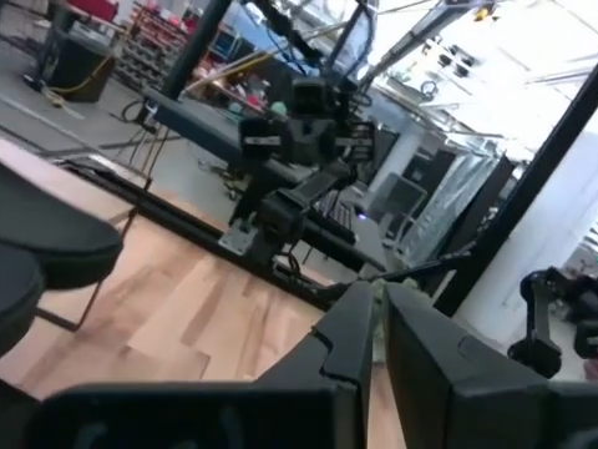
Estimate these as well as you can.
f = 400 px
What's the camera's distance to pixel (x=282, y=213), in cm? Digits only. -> 70.6
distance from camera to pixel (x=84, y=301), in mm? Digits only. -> 432
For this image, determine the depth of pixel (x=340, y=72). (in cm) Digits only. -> 54.2
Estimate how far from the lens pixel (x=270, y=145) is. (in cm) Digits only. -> 54.3
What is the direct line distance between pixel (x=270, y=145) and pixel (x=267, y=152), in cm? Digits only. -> 1.1
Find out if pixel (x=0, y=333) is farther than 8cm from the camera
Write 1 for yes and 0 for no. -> 1
